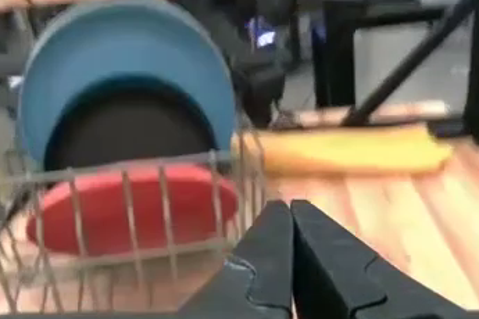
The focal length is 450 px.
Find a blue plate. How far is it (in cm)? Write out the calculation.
Location: (122, 39)
Edges: (22, 84), (227, 69)
Size in the image = √((227 − 22)² + (84 − 69)²) = 206 px
Actual size ≈ 22.4 cm
Depth = focal length × actual size / size in the image = 450 × 22.4 / 206 = 48.9 cm
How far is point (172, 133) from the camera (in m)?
0.501
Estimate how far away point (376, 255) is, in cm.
7.6
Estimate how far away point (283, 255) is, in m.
0.076
